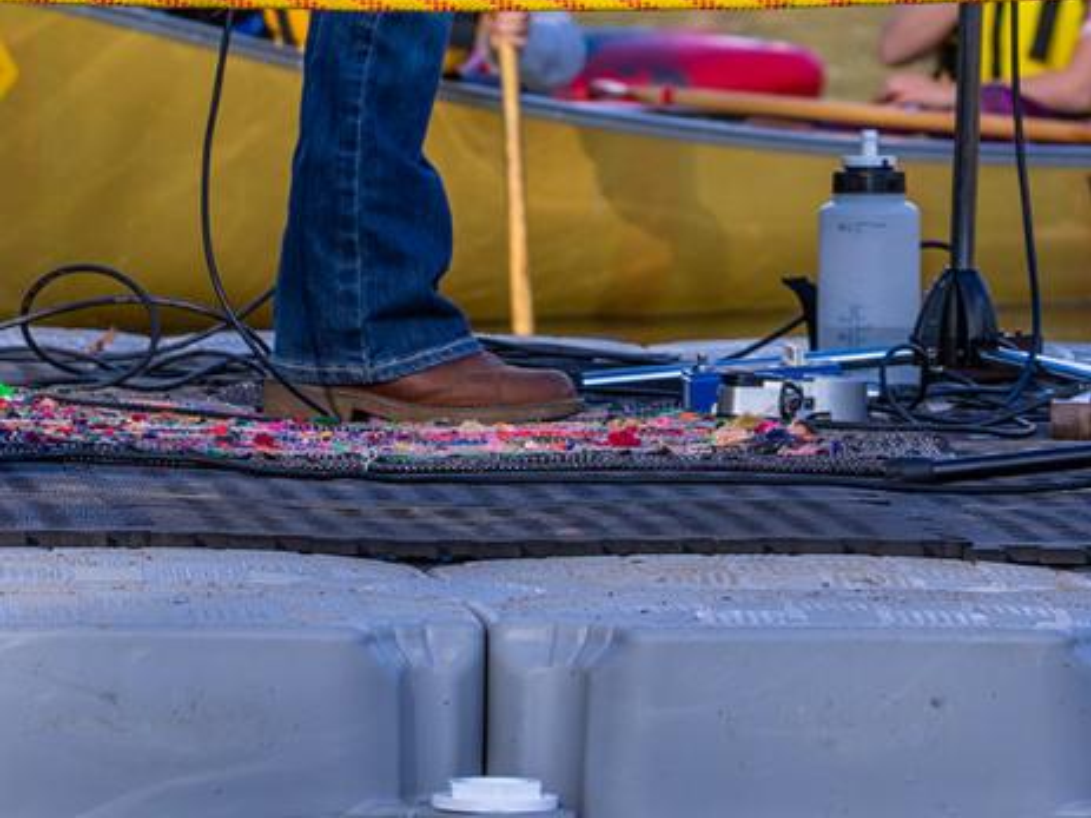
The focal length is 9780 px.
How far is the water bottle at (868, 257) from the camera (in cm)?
1143.7
